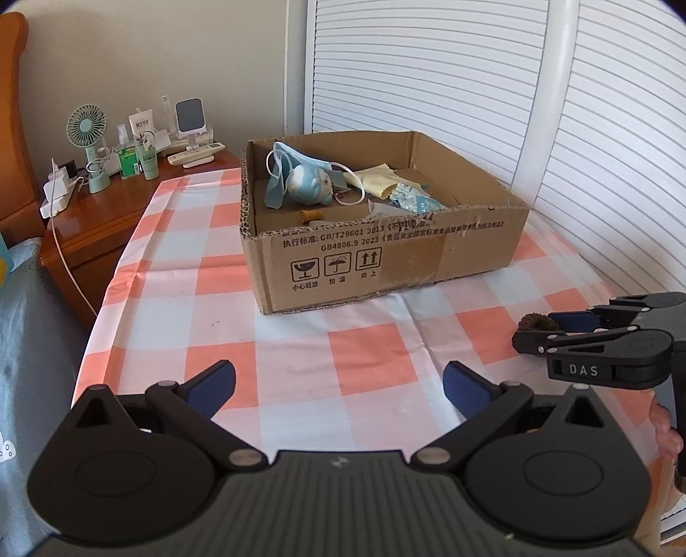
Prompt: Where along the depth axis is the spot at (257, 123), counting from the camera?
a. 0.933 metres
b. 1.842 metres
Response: a

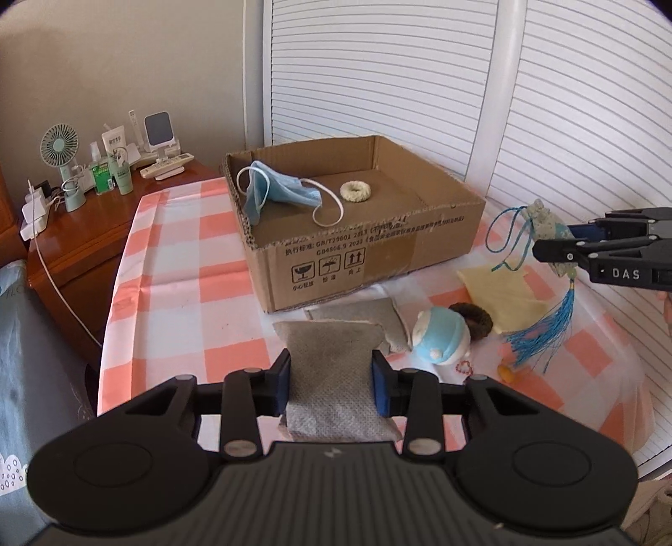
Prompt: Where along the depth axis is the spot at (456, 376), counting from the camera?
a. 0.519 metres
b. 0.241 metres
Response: b

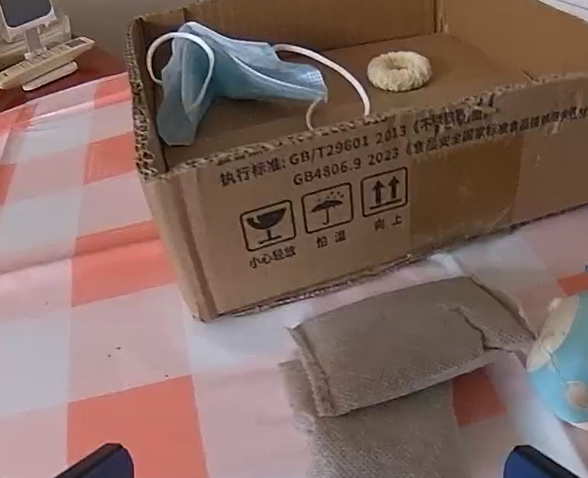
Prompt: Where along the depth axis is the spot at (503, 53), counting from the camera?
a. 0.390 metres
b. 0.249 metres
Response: a

